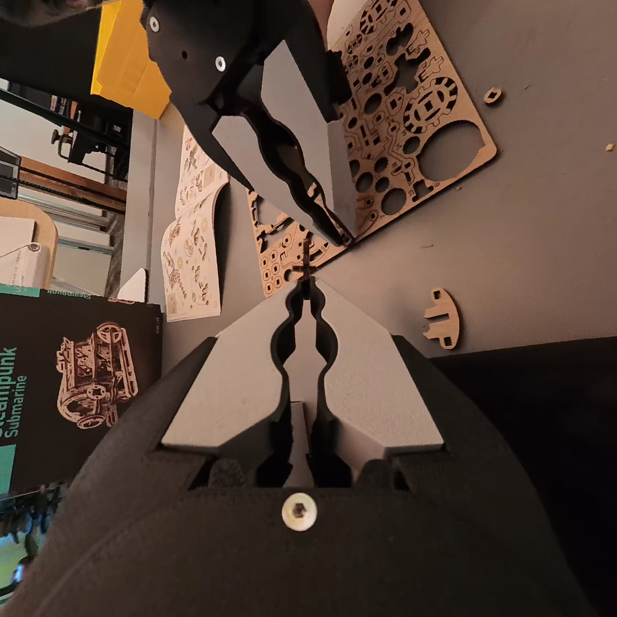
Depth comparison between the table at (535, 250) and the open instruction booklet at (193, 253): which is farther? The open instruction booklet
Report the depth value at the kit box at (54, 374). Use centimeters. 30.9 cm
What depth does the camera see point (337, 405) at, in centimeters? 7.3 cm
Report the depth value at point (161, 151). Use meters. 0.513 m
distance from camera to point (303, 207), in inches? 6.9 in
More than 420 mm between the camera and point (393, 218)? No
